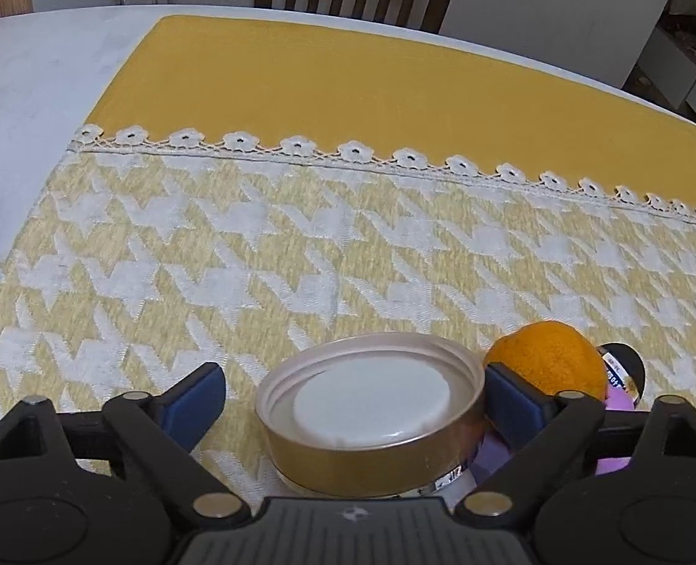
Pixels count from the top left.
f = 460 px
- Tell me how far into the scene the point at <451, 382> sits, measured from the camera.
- 136mm.
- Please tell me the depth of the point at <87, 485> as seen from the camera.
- 60mm.
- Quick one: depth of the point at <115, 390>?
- 172mm.
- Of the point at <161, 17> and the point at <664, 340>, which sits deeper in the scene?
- The point at <161, 17>.
